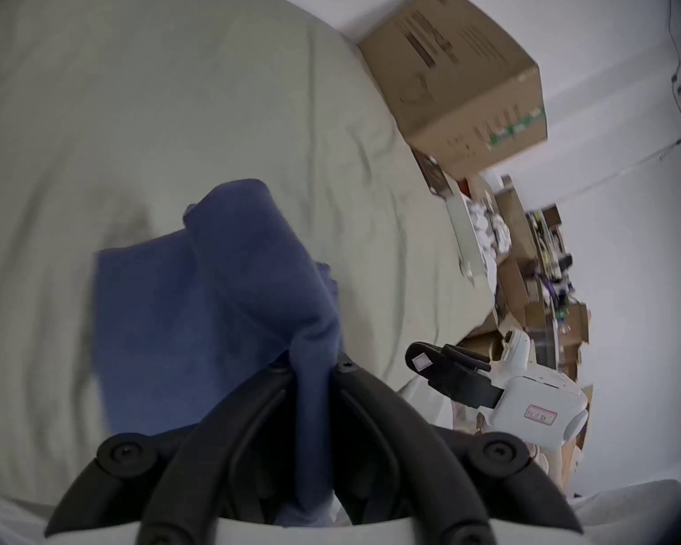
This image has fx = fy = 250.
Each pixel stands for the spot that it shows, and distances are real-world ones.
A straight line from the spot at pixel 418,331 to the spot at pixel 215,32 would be 62.4 cm long.
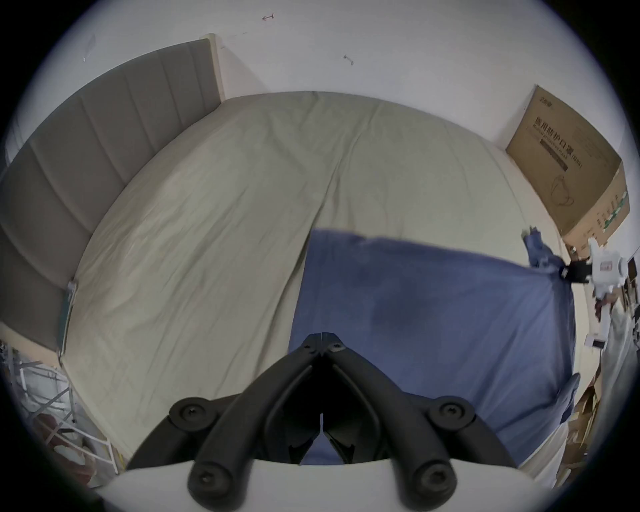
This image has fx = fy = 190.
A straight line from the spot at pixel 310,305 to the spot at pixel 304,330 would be 2.6 cm long.
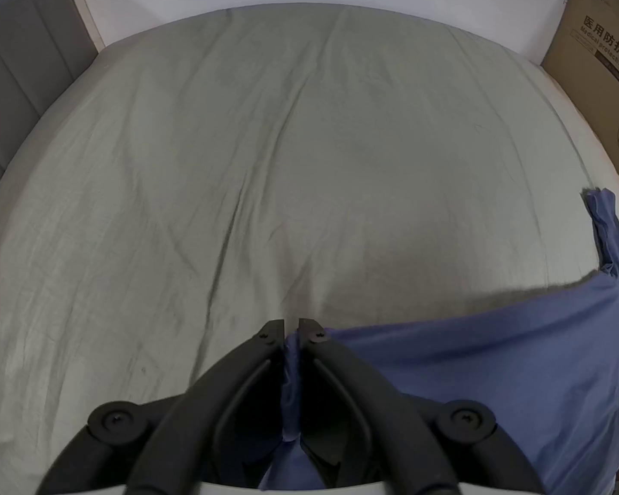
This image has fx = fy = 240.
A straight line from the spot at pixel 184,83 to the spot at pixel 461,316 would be 38.3 cm long.
